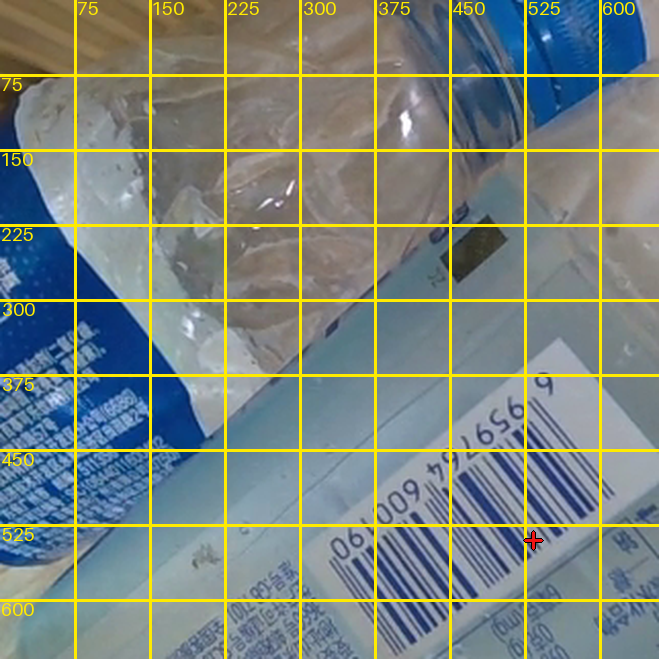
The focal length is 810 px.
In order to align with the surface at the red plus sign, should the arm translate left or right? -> Right
